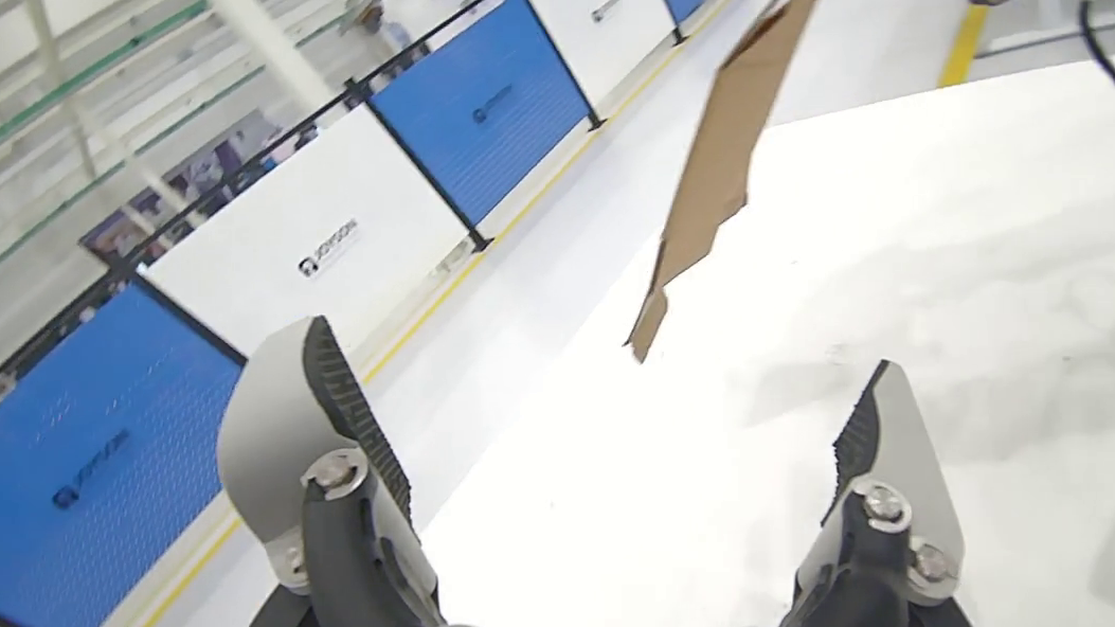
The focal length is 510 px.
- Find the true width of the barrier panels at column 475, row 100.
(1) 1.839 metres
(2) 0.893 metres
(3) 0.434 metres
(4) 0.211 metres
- (2) 0.893 metres
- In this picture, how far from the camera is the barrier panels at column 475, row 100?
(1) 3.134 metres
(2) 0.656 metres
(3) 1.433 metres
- (1) 3.134 metres
